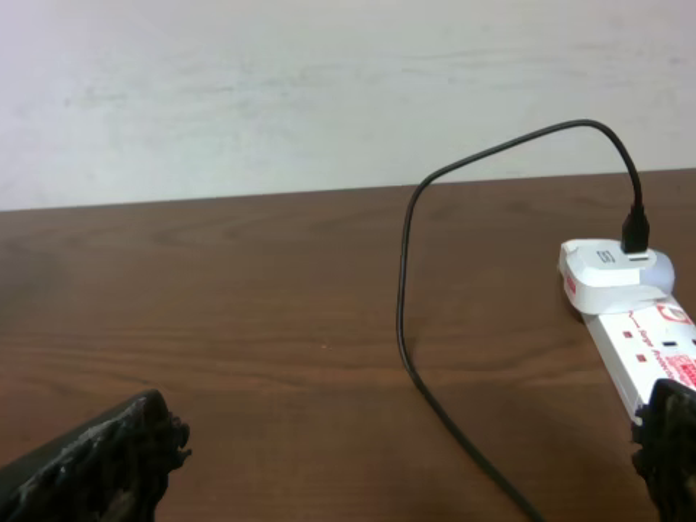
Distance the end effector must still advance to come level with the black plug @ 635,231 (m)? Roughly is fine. Around 0.23 metres forward.
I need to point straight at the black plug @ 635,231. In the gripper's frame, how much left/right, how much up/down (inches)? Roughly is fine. Move 6 inches right and 2 inches down.
